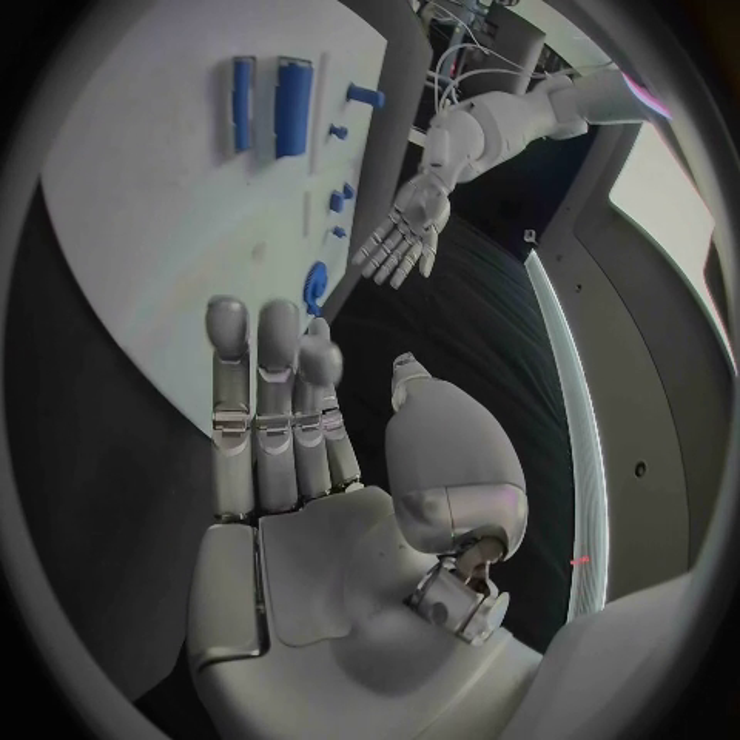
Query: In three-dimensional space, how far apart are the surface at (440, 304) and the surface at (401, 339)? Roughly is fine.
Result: The distance is about 441 mm.
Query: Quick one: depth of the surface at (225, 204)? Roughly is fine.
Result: It's roughly 114 mm from the lens.
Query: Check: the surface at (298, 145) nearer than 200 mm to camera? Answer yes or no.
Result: yes
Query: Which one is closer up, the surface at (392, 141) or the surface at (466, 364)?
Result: The surface at (392, 141), I think.
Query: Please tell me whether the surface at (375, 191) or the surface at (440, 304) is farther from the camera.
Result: I think the surface at (440, 304).
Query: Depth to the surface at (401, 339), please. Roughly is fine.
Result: 973 mm or so.
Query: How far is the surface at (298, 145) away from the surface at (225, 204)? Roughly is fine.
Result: My estimate is 65 mm.
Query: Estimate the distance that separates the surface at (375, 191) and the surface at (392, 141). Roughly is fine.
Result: It's about 115 mm.
